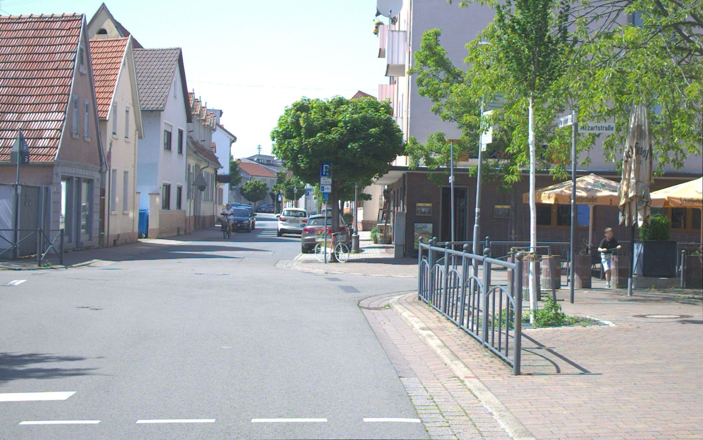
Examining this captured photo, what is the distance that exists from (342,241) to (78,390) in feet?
92.6

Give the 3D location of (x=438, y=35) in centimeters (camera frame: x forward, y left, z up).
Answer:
(3623, -259, 517)

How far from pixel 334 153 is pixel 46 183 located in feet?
28.6

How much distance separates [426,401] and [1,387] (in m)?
3.62

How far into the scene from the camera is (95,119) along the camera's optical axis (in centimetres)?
4122

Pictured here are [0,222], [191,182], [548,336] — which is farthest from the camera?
[191,182]

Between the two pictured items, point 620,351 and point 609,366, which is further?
point 620,351

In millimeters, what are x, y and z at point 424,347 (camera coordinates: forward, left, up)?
(13953, -843, -1458)

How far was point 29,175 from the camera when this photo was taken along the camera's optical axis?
37856 millimetres

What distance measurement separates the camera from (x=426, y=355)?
42.9 feet

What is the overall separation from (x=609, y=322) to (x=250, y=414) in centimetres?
777

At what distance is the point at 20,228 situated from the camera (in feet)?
109

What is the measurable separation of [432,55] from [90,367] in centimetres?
2457

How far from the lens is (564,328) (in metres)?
14.9

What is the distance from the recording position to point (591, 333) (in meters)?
14.4

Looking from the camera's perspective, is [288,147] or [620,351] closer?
[620,351]

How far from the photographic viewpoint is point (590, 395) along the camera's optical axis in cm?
971

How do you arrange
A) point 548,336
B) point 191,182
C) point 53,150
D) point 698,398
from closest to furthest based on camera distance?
1. point 698,398
2. point 548,336
3. point 53,150
4. point 191,182

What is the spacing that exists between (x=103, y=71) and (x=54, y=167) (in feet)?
18.3

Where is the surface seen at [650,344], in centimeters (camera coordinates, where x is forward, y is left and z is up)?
(1327, -318, -135)

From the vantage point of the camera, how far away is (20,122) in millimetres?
38748

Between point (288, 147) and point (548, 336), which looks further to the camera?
point (288, 147)

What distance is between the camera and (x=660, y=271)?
23.7 m
